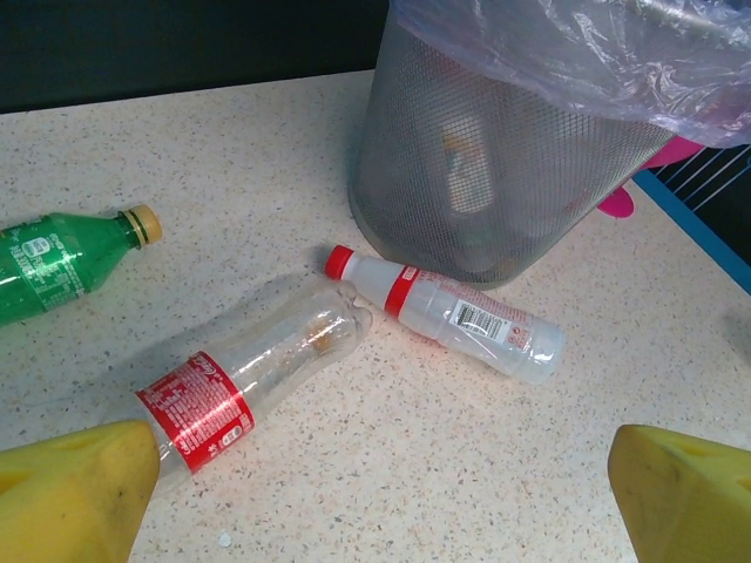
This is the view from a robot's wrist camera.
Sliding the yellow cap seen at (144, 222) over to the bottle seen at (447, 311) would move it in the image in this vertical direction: down.
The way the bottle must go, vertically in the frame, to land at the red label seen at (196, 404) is down.
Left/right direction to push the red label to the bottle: right.
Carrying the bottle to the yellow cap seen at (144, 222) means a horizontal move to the left in the frame.
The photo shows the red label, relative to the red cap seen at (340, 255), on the left.
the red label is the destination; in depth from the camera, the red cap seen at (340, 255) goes closer
